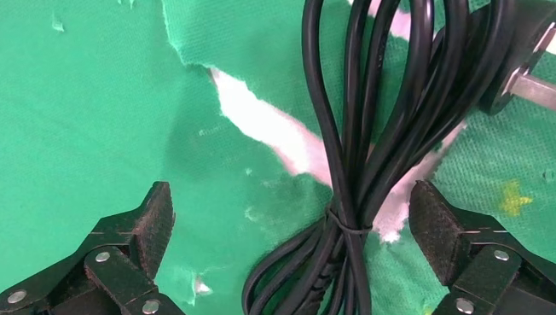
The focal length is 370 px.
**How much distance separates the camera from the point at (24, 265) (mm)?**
About 239 mm.

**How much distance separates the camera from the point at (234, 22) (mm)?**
About 155 mm.

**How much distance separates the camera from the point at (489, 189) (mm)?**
About 152 mm.

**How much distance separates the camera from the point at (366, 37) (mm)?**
About 142 mm.

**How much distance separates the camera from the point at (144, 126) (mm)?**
About 181 mm.

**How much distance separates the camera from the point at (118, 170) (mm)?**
About 194 mm.

